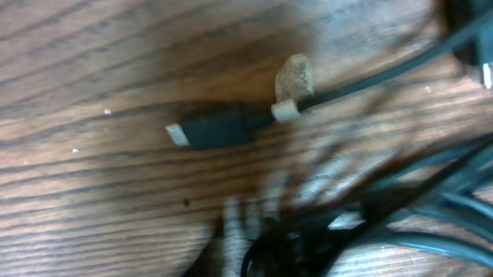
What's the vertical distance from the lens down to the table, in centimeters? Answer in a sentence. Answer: It's 7.8cm up.
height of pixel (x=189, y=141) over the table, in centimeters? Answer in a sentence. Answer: It's 0.0cm up.
